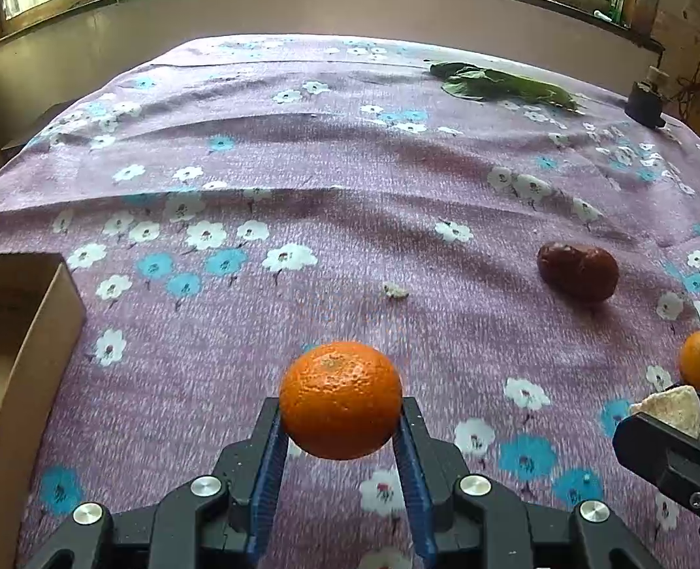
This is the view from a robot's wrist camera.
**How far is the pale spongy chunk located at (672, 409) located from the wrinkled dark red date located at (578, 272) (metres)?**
Best guess: 0.105 metres.

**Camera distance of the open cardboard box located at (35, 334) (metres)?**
It's roughly 0.127 metres from the lens.

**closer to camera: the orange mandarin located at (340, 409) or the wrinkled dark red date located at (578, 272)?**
The orange mandarin is nearer.

